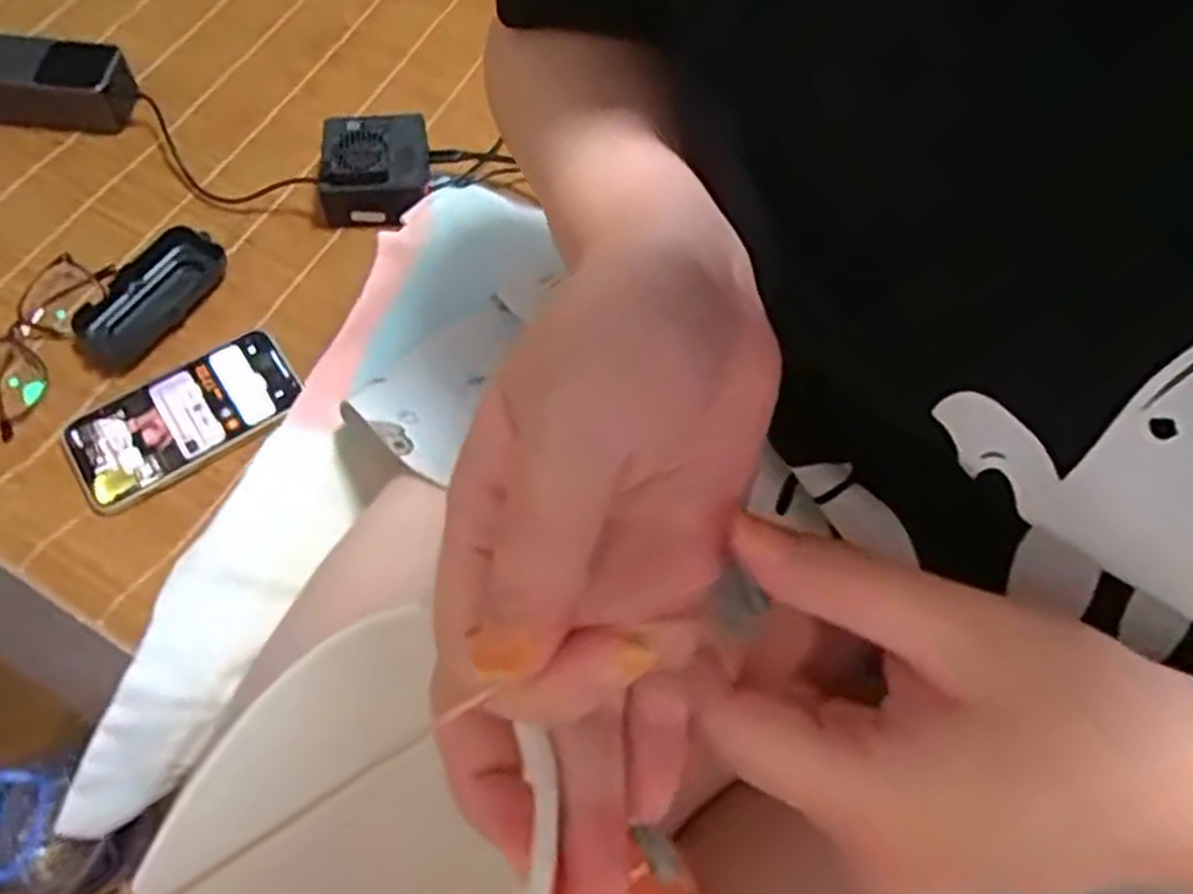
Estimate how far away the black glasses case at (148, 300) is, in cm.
62.7
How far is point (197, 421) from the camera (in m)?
0.579
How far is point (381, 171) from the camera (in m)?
0.640
